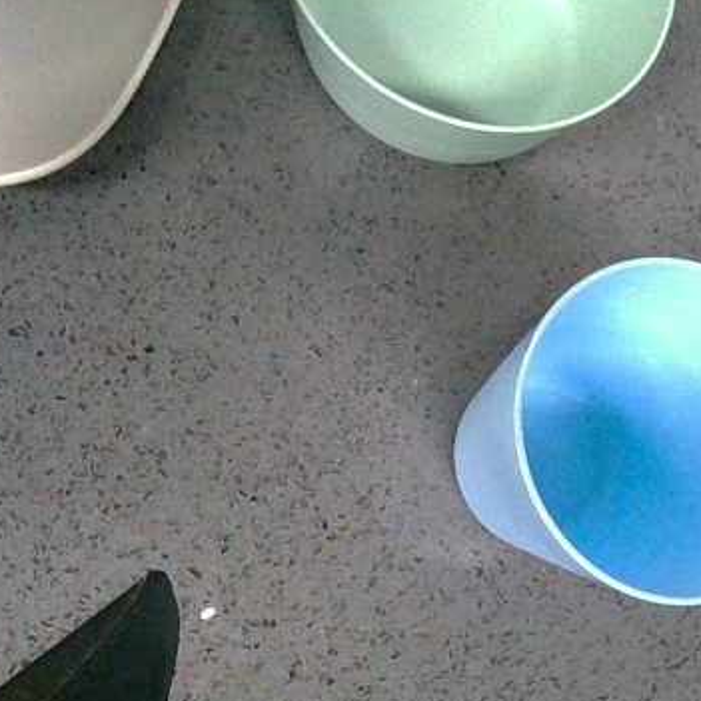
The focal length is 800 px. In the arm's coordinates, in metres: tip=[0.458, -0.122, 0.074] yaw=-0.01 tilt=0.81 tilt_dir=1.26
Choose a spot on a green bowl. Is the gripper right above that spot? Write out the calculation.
Green bowl: at (480, 38)
Where the gripper would land: (294, 620)
Offset right in the image ≈ 0.047 m
Offset up in the image ≈ 0.191 m
Image right, in the arm's axes = (cos(yaw), sin(yaw)) = (cos(-0.01), sin(-0.01)) = (1.000, -0.010)
Image up, in the arm's axes = (-sin(yaw), cos(yaw)) = (0.010, 1.000)
Move = offset right · image right + offset up · image up = 0.047 · (1.000, -0.010) + 0.191 · (0.010, 1.000) = (0.049, 0.191) m
New position = tip + move = (0.458, -0.122) + (0.049, 0.191) = (0.507, 0.069) m
Length of the move = √(0.049² + 0.191²) = 0.197 m
Lined up (within 0.02 m)? 0.197 ≥ 0.02, so no
